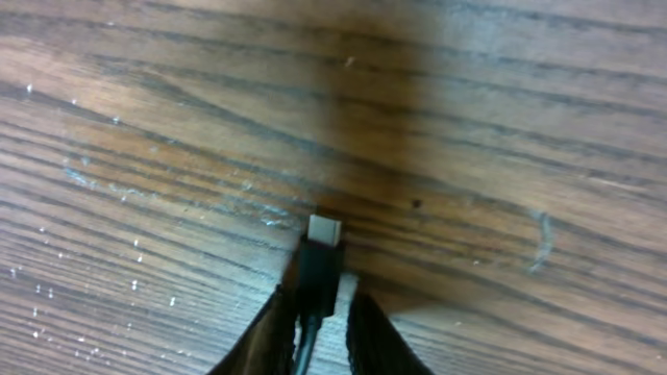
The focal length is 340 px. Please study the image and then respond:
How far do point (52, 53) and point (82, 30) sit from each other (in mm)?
11

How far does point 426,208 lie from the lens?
0.085 metres

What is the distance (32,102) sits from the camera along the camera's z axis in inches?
3.50

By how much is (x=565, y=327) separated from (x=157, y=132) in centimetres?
12.1

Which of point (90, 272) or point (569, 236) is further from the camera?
point (90, 272)

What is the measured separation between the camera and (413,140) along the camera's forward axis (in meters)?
0.080

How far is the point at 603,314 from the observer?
8.8 centimetres

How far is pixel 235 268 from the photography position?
98mm

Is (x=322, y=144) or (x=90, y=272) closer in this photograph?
(x=322, y=144)

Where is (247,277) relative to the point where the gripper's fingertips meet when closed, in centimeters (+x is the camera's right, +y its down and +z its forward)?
(-2.4, -0.8, 0.3)

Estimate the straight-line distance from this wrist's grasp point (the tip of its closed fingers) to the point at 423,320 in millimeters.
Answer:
27

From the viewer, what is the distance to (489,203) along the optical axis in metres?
0.083

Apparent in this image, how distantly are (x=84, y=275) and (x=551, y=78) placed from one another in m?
0.139

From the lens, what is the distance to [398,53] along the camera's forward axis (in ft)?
0.245

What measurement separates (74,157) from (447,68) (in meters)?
0.100

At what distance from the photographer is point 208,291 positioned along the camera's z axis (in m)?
0.101

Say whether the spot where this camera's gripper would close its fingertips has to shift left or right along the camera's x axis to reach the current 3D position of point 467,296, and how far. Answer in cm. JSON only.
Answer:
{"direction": "right", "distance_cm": 3.7}

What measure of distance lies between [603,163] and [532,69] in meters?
0.028

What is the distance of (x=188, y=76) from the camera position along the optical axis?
8.2cm

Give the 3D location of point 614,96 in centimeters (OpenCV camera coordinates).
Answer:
(6.1, -1.9, 7.2)

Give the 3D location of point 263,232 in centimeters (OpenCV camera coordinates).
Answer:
(-1.8, 1.3, 9.3)

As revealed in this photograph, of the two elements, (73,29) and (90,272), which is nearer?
(73,29)

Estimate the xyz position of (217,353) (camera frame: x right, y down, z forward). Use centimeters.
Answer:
(-3.7, 5.4, 10.9)

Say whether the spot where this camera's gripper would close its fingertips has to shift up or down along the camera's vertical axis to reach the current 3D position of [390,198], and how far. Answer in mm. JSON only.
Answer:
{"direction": "up", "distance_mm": 32}

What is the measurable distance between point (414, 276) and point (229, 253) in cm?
5.2
